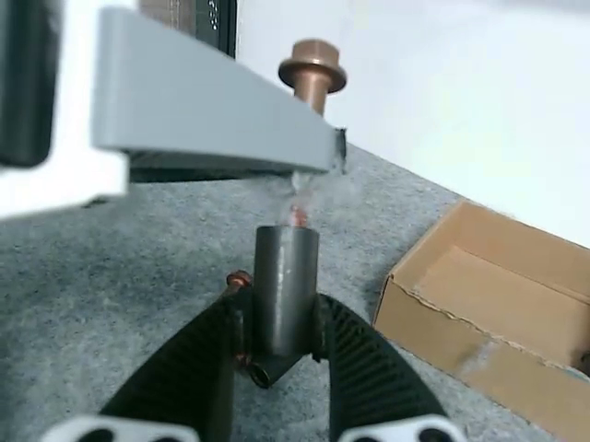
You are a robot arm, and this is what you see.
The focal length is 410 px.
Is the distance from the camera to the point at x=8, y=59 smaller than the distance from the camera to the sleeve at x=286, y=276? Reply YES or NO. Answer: YES
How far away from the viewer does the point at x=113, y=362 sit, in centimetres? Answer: Roughly 24.9cm.
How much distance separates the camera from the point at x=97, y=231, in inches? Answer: The point at x=97, y=231 sits about 14.0in away.
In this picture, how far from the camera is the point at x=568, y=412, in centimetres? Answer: Maybe 23.4cm.
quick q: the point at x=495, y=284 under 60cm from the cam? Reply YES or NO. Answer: YES
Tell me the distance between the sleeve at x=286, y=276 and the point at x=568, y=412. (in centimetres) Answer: Around 22.0cm.
